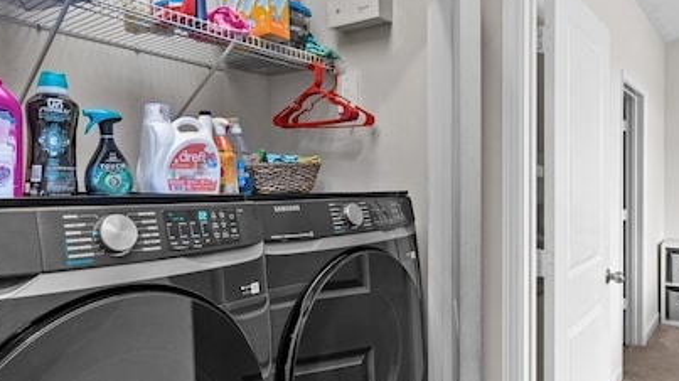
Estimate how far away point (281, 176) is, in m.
1.426
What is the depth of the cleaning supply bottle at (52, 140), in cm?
105.7
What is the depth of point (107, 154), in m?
1.129
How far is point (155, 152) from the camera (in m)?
1.169
